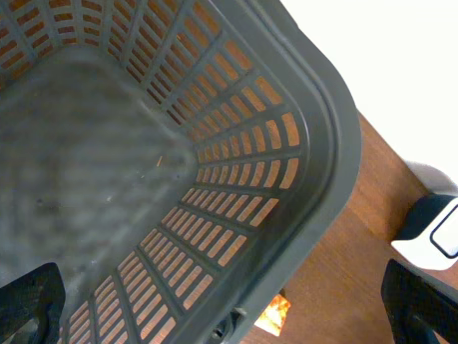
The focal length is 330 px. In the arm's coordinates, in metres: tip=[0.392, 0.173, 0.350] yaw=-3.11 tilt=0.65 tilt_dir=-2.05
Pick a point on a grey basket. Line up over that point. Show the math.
Grey basket: pixel (150, 165)
Spot straight below the gripper: (131, 215)
Error right in the image ≈ 0.021 m
Error up in the image ≈ 0.064 m
Image right, in the arm's axes = (cos(yaw), sin(yaw)) = (cos(-3.11), sin(-3.11)) = (-1.000, -0.032)
Image up, in the arm's axes = (-sin(yaw), cos(yaw)) = (0.032, -1.000)
Move = error right · image right + error up · image up = 0.021 · (-1.000, -0.032) + 0.064 · (0.032, -1.000) = (-0.019, -0.065) m
New position = tip + move = (0.392, 0.173) + (-0.019, -0.065) = (0.373, 0.108) m
Distance to move = √((-0.019)² + (-0.065)²) = 0.068 m
Lined up before moving (within 0.02 m)? 0.068 ≥ 0.02, so no
